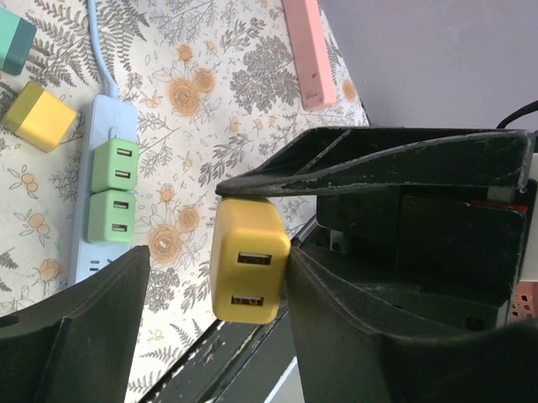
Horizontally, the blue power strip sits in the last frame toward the left.
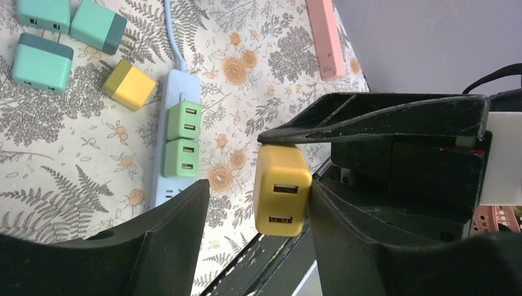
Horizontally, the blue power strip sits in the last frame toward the left.
